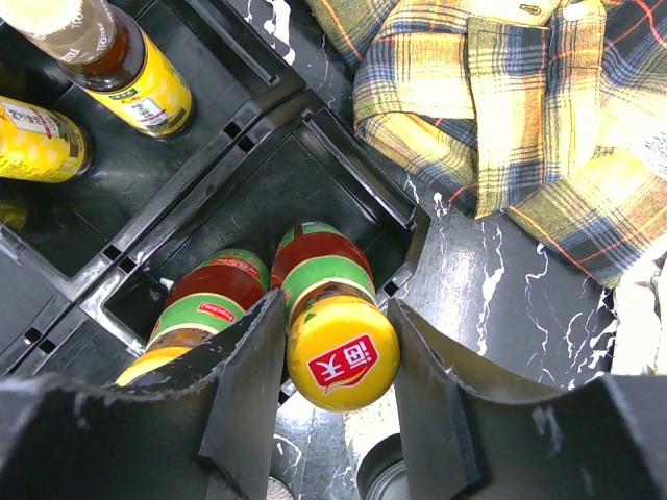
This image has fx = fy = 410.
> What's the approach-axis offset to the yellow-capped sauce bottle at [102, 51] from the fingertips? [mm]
72 mm
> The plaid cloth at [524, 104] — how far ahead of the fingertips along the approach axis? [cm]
16.3 cm
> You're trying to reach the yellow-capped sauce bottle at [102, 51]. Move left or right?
left
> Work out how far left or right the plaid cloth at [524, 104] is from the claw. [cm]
right by 12.4 cm
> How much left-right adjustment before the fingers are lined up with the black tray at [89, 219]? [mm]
left by 171 mm
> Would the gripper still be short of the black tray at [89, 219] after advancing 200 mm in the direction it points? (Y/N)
N
